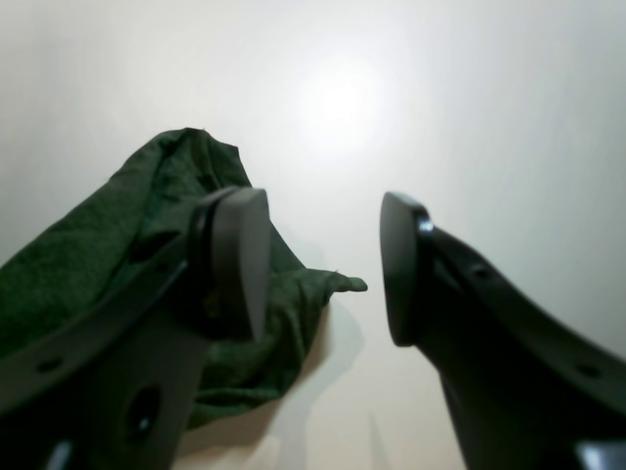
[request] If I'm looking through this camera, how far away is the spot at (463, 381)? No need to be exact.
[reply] ~7 cm
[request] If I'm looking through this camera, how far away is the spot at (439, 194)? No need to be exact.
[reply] ~27 cm
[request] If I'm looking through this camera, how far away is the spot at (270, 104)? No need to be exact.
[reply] ~26 cm
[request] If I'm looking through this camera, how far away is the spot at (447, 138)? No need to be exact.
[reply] ~28 cm
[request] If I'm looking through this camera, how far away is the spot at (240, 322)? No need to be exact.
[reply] ~9 cm
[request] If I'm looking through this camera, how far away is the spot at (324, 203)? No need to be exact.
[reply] ~25 cm
